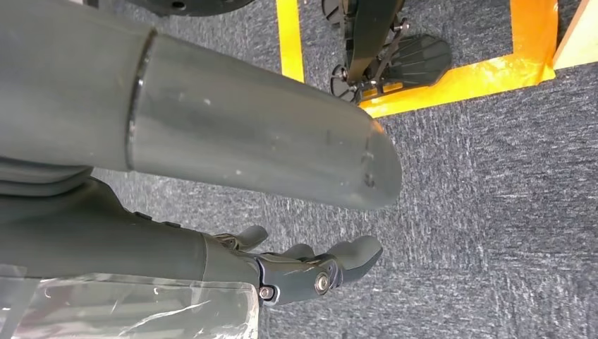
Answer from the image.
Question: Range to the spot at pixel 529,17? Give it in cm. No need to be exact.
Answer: around 47 centimetres

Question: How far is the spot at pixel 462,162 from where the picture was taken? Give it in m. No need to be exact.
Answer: around 0.52 metres

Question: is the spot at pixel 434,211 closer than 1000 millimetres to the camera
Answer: yes

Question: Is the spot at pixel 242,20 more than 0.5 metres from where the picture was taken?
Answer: yes

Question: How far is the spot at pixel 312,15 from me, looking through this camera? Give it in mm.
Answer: around 681 millimetres

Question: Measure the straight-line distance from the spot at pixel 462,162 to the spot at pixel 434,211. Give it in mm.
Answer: around 99 millimetres

